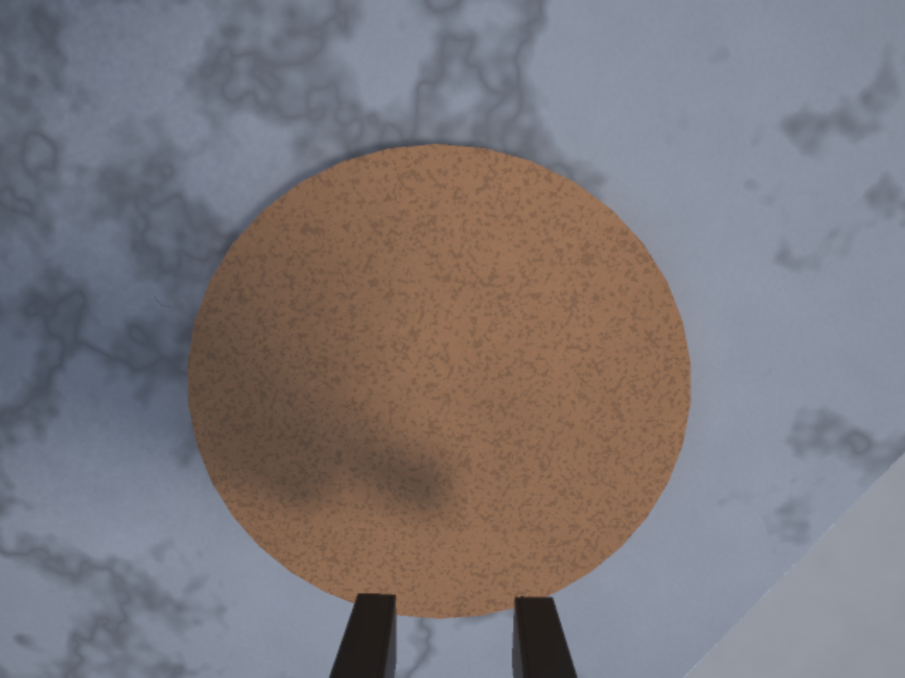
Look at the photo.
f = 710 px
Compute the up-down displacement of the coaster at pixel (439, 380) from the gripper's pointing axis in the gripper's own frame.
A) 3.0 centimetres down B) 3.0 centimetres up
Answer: B)
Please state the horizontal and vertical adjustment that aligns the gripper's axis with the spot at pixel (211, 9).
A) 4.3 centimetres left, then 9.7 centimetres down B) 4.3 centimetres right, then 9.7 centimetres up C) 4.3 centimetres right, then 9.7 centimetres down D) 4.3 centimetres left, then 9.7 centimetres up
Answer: D)
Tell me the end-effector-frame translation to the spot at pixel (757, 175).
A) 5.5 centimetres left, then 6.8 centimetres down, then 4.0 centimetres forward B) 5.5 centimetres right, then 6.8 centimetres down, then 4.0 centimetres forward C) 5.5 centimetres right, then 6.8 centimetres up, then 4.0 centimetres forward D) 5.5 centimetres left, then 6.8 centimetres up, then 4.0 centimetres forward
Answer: C)
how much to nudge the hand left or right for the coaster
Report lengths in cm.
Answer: 0.3 centimetres left.
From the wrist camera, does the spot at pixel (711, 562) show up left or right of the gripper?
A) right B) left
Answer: A)
